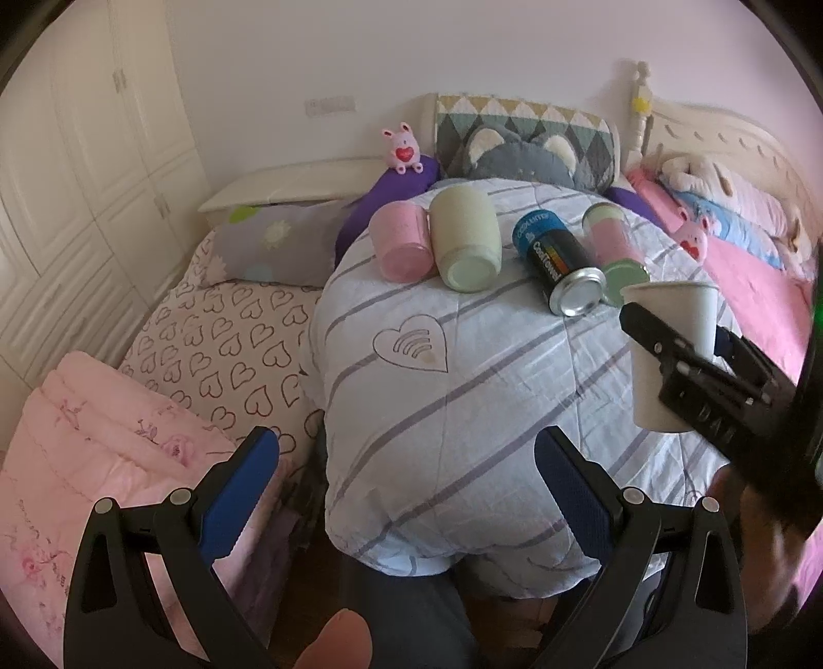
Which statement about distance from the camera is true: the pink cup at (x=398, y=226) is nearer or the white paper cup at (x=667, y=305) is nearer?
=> The white paper cup is nearer
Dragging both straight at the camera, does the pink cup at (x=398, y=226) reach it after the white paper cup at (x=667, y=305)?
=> Yes
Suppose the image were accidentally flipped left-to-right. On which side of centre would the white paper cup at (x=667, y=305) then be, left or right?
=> Left
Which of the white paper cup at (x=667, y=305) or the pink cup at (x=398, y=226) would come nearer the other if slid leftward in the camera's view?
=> The white paper cup
